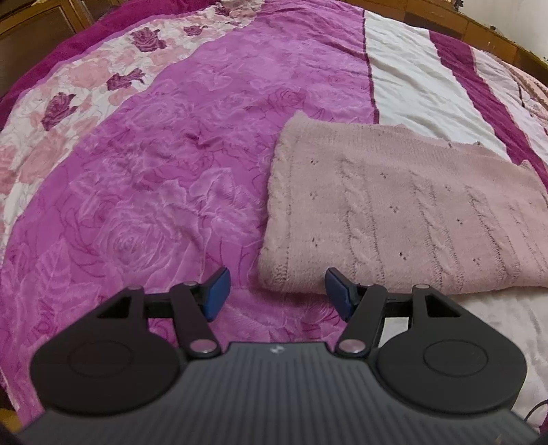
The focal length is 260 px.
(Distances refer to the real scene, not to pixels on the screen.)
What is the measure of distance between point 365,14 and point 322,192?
1.028 meters

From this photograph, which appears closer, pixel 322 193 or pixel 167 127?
pixel 322 193

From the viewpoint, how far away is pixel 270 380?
48mm

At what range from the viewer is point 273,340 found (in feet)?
0.528

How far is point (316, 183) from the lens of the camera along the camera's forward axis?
24.1 cm

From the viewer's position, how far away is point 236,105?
0.335 meters

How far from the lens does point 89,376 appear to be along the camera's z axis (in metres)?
0.038

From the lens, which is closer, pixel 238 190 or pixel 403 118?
pixel 238 190

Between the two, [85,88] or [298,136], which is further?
[85,88]

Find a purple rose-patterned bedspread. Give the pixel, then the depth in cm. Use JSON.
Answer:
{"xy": [154, 170], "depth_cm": 25.5}

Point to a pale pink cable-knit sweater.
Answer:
(404, 212)

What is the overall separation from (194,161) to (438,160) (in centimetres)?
30.5

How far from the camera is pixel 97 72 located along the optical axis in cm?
39.6

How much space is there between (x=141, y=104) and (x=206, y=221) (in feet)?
0.945

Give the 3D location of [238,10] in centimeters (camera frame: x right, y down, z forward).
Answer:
(-17.3, -87.7, 85.3)

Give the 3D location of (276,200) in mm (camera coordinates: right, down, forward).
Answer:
(-1, -9, 219)

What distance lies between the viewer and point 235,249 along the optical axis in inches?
7.67

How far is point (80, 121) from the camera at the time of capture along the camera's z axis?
0.313 metres

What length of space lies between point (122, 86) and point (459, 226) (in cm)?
57.7
